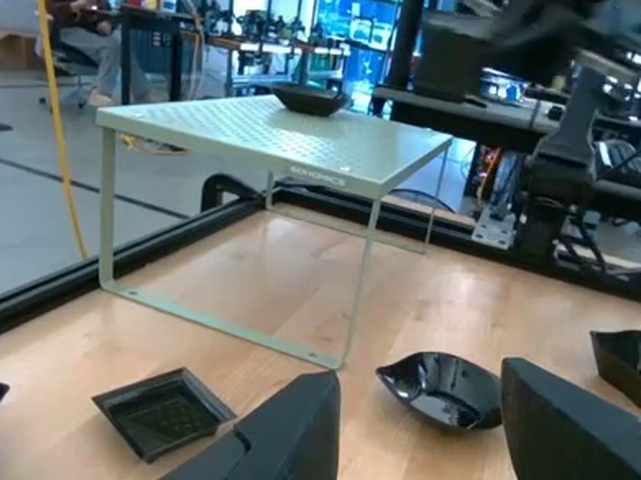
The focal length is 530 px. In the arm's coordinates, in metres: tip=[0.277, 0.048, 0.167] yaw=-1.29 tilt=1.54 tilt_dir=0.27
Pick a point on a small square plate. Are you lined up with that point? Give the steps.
Small square plate: pixel (166, 411)
Spot straight below the gripper: below the image
Offset right in the image ≈ -0.104 m
Offset up in the image ≈ 0.178 m
Image right, in the arm's axes = (cos(yaw), sin(yaw)) = (cos(-1.29), sin(-1.29)) = (0.277, -0.961)
Image up, in the arm's axes = (-sin(yaw), cos(yaw)) = (0.961, 0.277)
Move = offset right · image right + offset up · image up = -0.104 · (0.277, -0.961) + 0.178 · (0.961, 0.277) = (0.142, 0.149) m
Target = tip + move = (0.277, 0.048) + (0.142, 0.149) = (0.419, 0.197) m
Length of the move = √(0.142² + 0.149²) = 0.206 m
Lined up (within 0.02 m)? 0.206 ≥ 0.02, so no
